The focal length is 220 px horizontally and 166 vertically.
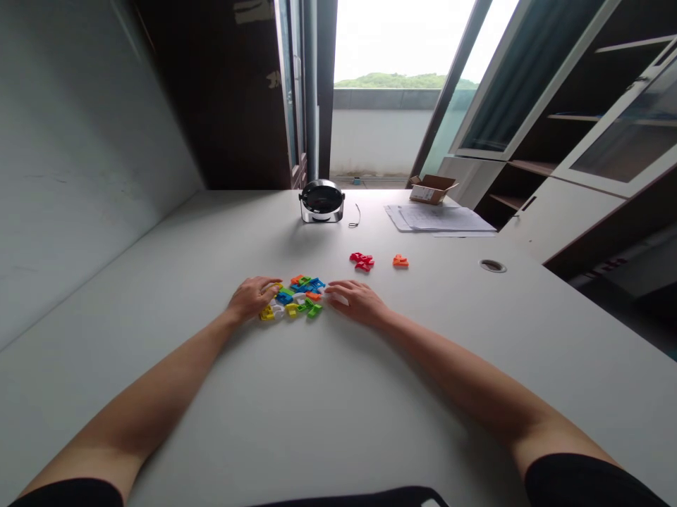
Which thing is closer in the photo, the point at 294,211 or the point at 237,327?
the point at 237,327

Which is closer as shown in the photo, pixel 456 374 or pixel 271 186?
pixel 456 374

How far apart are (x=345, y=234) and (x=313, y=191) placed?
218 mm

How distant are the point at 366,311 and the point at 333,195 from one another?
49.9 centimetres

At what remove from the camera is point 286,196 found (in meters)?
0.998

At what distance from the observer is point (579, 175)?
1.365 m

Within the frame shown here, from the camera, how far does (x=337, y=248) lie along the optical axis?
68.5 cm

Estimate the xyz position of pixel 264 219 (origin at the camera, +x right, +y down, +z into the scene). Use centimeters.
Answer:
(-27.8, -16.9, 79.5)

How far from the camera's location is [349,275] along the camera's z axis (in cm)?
57.7

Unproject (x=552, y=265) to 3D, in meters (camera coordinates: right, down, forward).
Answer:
(1.308, 0.100, 1.478)

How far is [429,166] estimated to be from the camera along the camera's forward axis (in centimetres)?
220.6

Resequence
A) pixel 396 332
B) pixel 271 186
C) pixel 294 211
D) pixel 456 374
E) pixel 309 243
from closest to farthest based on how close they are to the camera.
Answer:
pixel 456 374, pixel 396 332, pixel 309 243, pixel 294 211, pixel 271 186

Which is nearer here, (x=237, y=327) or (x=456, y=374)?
(x=456, y=374)

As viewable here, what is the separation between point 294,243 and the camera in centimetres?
68.0

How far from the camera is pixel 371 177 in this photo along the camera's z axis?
3.031m

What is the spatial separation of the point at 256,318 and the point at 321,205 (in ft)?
1.492

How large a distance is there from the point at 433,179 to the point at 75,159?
3.671ft

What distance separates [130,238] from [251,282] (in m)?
0.472

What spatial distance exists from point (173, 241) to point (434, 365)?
2.436 ft

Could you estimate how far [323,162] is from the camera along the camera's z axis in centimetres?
189.3

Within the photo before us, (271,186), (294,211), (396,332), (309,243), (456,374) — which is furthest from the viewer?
(271,186)

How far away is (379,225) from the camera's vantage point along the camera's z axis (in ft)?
2.638

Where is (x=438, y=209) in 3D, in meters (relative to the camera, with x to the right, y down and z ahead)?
(0.403, -0.240, 0.938)
